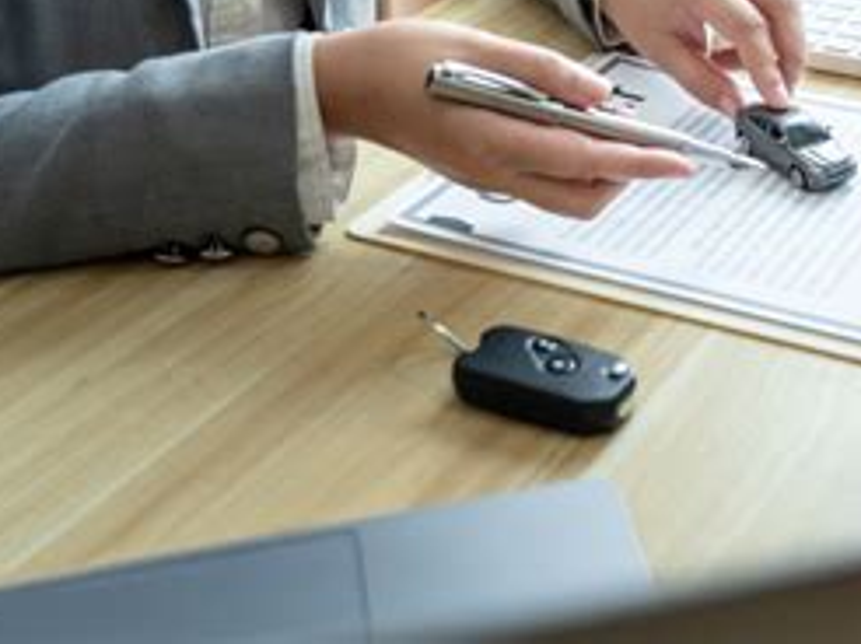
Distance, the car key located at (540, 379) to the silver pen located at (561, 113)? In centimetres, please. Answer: 12.7 cm
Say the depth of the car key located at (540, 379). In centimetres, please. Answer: 93.9 cm
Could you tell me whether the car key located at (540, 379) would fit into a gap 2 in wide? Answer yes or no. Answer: yes
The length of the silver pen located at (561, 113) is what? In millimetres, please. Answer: 140 mm
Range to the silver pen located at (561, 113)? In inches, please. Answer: 40.1 in
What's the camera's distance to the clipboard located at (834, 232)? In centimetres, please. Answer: 104.7 cm
